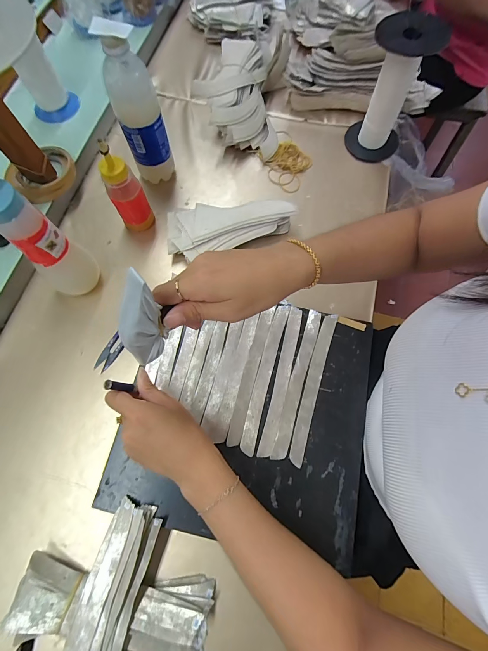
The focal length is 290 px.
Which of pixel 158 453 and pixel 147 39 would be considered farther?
pixel 147 39

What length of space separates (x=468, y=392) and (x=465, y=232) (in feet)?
0.555

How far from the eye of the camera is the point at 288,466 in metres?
0.359

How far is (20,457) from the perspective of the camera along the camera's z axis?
381 millimetres

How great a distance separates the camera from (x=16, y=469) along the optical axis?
0.376m

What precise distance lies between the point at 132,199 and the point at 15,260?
191mm

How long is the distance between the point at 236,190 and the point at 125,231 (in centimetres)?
20.3

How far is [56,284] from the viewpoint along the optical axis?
1.364ft

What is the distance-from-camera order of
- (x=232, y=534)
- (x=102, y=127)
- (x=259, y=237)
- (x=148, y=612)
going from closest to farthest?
(x=232, y=534)
(x=148, y=612)
(x=259, y=237)
(x=102, y=127)

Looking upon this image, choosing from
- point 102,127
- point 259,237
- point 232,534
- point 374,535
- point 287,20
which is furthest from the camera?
point 287,20

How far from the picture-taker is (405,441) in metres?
0.236

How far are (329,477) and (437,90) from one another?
718 mm

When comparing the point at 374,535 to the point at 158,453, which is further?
the point at 374,535

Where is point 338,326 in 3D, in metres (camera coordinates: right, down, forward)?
(0.132, 0.001, 0.414)

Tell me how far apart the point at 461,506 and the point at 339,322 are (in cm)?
25.8

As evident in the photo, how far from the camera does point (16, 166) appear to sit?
459mm

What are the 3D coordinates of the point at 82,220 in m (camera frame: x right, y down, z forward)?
(-0.271, -0.176, 0.494)

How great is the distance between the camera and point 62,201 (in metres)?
0.488

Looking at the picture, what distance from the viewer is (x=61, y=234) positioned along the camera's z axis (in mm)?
371

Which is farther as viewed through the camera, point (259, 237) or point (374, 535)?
point (259, 237)

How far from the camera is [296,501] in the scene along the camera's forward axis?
348mm

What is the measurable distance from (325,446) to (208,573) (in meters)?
0.199

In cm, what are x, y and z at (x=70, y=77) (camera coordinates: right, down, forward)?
(-32.6, -46.5, 55.3)
